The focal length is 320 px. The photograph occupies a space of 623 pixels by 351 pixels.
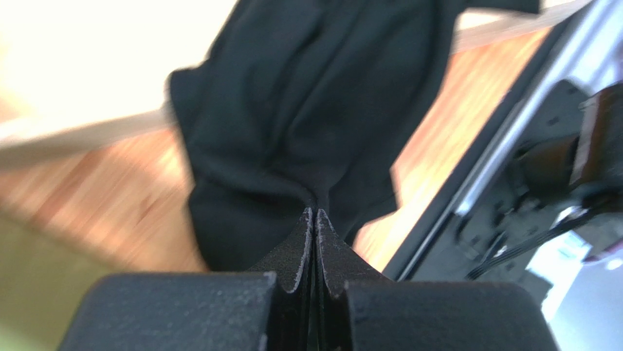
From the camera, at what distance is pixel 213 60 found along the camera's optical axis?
0.241 metres

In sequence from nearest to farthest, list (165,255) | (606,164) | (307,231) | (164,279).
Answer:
(164,279) → (307,231) → (606,164) → (165,255)

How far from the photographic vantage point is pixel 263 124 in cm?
25.3

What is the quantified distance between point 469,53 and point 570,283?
243 mm

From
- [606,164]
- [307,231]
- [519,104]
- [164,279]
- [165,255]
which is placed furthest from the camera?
[519,104]

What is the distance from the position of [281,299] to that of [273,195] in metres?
0.212

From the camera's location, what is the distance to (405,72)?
0.844ft

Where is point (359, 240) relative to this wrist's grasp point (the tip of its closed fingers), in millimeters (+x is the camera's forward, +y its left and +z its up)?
(140, -41, -38)

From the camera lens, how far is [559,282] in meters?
0.297

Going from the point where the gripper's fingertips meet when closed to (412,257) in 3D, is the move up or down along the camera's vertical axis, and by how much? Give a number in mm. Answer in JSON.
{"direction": "down", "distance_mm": 54}

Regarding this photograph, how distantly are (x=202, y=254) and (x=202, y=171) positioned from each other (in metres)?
0.073

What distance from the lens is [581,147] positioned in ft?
0.671

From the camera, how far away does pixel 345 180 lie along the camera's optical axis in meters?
0.271

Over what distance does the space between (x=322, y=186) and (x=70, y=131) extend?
194mm

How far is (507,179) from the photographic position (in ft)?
0.966

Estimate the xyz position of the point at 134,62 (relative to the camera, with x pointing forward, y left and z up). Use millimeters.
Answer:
(281, 163, 105)

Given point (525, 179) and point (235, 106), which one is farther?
point (525, 179)

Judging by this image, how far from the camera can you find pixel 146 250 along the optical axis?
0.272 meters

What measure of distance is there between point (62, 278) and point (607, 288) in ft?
1.590

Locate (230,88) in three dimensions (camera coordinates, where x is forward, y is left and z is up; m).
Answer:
(0.236, 0.064, 0.067)

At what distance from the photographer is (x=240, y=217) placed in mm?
255

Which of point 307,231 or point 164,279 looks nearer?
point 164,279

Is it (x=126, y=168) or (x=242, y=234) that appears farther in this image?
(x=126, y=168)

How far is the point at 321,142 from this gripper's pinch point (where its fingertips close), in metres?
0.125

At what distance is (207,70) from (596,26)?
395 millimetres

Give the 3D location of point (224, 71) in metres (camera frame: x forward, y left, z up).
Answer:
(0.236, 0.068, 0.080)

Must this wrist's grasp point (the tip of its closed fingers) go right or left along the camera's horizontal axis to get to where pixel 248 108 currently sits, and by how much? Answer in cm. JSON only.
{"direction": "left", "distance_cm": 5.0}
